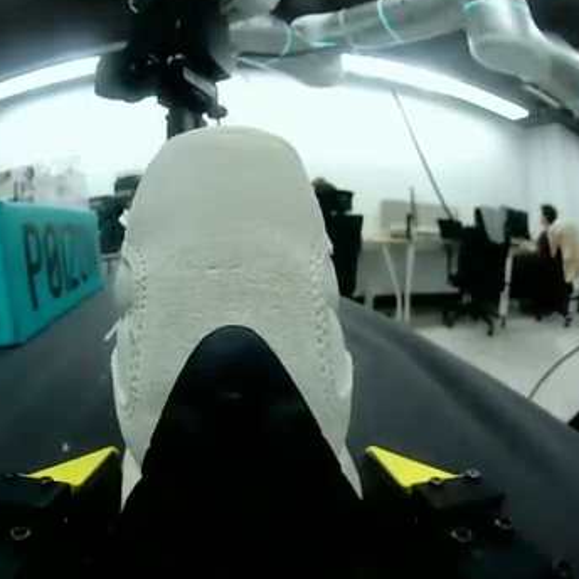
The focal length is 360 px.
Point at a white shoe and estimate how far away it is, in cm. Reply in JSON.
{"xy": [226, 248], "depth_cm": 9.6}
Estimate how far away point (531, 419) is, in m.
0.15
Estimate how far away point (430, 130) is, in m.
3.02
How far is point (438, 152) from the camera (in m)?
3.10
